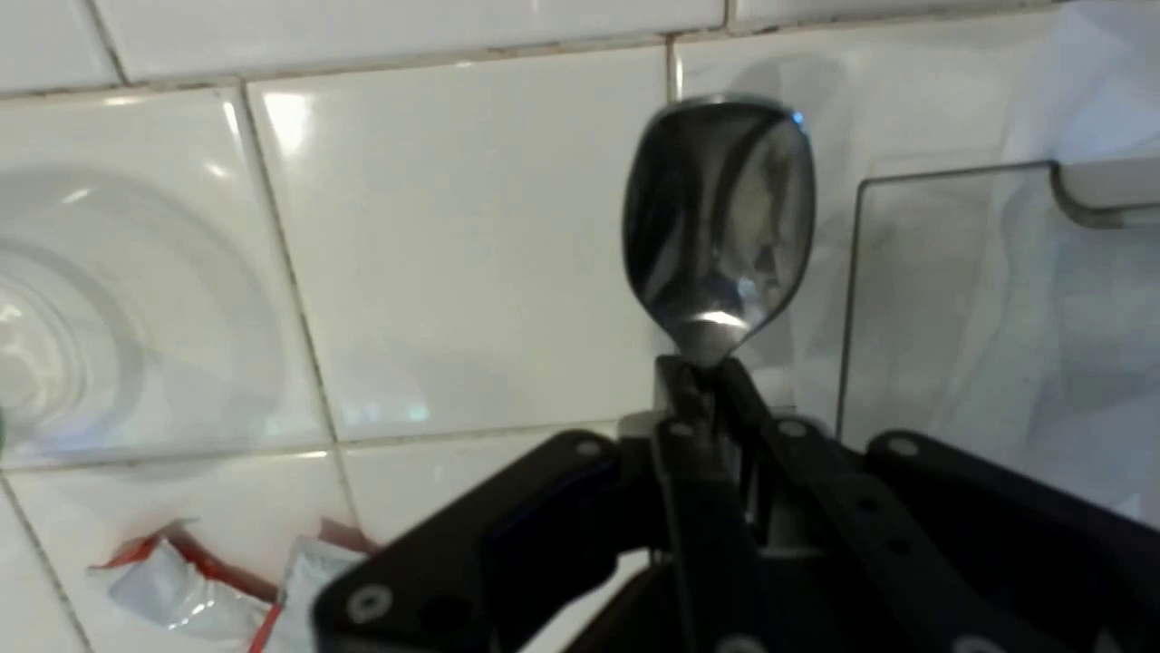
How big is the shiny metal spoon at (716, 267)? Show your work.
Actual span: about 6.5 cm
Opposite edges: (713, 367), (723, 95)
Apparent span = sqrt((723 - 713)^2 + (367 - 95)^2) = 272 px
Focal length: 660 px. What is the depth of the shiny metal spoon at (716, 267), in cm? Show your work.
Distance from the camera = focal length * actual span / apparent span = 660 * 6.5 / 272 = 15.8 cm
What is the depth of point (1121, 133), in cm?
17.6
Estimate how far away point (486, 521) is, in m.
0.100
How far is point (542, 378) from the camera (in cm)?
20.5
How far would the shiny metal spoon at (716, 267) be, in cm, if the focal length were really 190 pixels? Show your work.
Distance from the camera = focal length * actual span / apparent span = 190 * 6.5 / 272 = 4.5 cm
